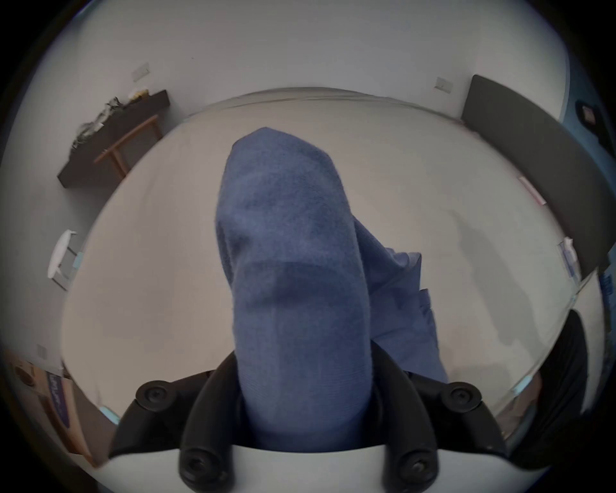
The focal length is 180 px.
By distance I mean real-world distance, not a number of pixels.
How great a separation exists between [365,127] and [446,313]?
21.27 inches

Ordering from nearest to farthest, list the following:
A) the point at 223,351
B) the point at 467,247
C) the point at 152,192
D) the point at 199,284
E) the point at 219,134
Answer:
the point at 223,351 < the point at 199,284 < the point at 467,247 < the point at 152,192 < the point at 219,134

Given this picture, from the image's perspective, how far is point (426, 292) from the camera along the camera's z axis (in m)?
0.183

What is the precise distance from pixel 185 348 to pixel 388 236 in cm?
28.9

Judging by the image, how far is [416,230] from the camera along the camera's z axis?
0.237m

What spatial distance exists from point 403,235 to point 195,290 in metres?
0.282

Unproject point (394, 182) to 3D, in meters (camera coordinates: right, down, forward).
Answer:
(0.161, -0.122, 0.302)

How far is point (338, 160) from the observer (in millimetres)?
339

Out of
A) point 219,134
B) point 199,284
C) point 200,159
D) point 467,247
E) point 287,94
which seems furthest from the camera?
point 287,94

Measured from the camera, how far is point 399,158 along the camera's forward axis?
1.180 feet

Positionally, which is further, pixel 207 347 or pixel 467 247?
pixel 467 247

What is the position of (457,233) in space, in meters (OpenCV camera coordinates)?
(0.244, -0.022, 0.235)

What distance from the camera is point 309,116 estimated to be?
519 millimetres

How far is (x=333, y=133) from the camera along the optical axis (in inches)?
16.76

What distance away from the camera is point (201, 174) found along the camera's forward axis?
0.328 meters

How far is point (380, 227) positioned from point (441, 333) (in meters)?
0.160

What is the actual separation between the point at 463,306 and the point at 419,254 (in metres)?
0.094

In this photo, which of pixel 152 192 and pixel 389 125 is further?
pixel 389 125

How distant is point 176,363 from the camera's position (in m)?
0.142

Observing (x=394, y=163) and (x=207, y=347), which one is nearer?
(x=207, y=347)

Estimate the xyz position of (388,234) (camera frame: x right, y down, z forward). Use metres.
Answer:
(0.109, -0.017, 0.233)

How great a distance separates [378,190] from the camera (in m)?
0.286

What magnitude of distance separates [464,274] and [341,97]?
3.310 ft
